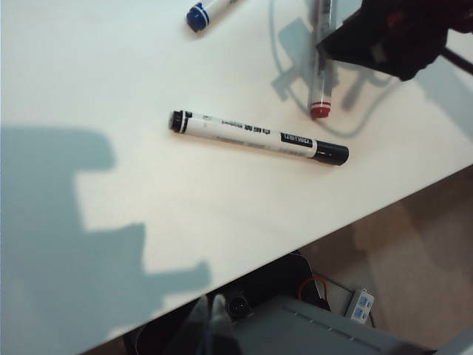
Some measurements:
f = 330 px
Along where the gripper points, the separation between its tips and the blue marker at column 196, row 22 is 19.3 cm.
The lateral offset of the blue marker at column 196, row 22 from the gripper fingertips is 2.5 cm left.
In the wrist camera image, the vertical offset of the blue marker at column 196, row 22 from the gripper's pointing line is 6.0 cm up.
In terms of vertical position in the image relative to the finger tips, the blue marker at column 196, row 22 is further up.
